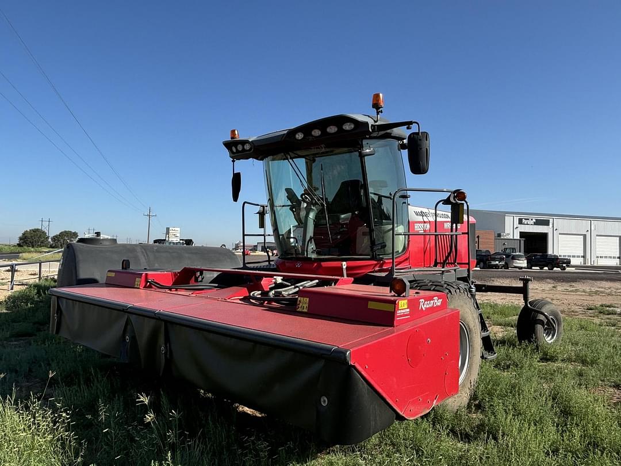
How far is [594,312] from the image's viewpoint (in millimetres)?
10984

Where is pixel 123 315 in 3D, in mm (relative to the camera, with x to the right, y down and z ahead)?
(-1472, 649, 3572)

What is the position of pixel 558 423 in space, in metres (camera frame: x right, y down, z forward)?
(1.87, 1.43, 3.43)

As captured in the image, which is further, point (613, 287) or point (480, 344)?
point (613, 287)

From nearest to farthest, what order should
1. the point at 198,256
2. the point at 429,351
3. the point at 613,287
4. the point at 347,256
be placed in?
the point at 429,351 < the point at 347,256 < the point at 198,256 < the point at 613,287

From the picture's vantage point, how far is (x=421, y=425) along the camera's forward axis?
3.21m

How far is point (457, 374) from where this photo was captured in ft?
9.93

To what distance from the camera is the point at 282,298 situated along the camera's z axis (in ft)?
11.3

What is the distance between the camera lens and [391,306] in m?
2.61

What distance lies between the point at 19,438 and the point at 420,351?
8.23 ft

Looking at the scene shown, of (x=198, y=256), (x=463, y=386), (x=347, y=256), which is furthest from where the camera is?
(x=198, y=256)

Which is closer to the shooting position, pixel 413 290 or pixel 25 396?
pixel 413 290

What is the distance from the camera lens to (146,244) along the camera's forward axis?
9.48 meters

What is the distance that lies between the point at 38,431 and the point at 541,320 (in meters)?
5.61

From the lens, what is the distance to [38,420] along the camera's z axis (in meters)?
3.04

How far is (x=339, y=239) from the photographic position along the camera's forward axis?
4.48m

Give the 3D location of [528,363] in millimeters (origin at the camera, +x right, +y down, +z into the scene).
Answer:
(2332, 1395, 4867)

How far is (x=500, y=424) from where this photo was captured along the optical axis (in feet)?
10.6

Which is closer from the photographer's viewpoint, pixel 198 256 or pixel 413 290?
pixel 413 290

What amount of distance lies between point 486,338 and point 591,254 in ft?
185

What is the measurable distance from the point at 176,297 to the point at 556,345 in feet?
16.0

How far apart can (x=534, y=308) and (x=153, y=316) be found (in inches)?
194

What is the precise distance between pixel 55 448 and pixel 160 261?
21.7ft
